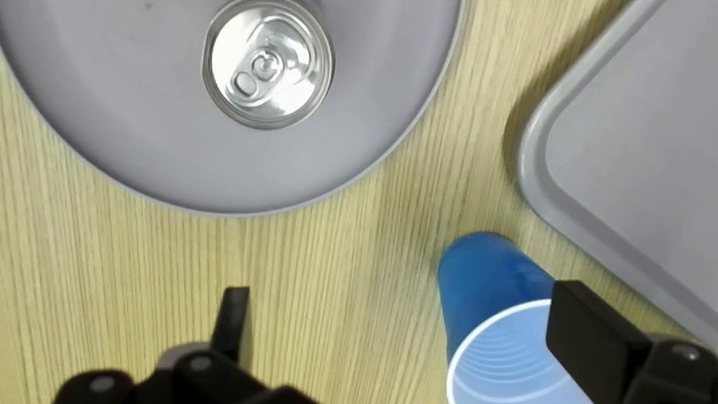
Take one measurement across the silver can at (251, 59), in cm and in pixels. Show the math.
True size ≈ 5.3 cm
Edges: (203, 59), (333, 59)
Apparent size = 333 - 203 = 130 px
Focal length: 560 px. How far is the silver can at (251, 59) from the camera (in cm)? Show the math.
Depth = focal length · true size / apparent size = 560 · 5.3 / 130 = 22.8 cm
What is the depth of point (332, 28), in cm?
31.8
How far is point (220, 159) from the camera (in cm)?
35.3
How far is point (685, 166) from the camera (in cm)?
34.3
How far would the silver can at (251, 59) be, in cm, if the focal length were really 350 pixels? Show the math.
Depth = focal length · true size / apparent size = 350 · 5.3 / 130 = 14.3 cm
